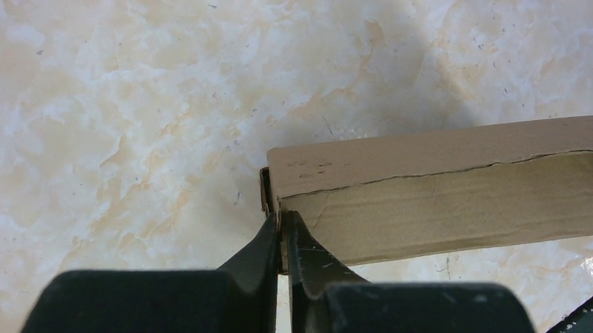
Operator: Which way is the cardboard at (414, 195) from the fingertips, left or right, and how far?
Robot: 6.8cm to the right
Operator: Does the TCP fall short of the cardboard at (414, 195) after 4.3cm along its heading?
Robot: no
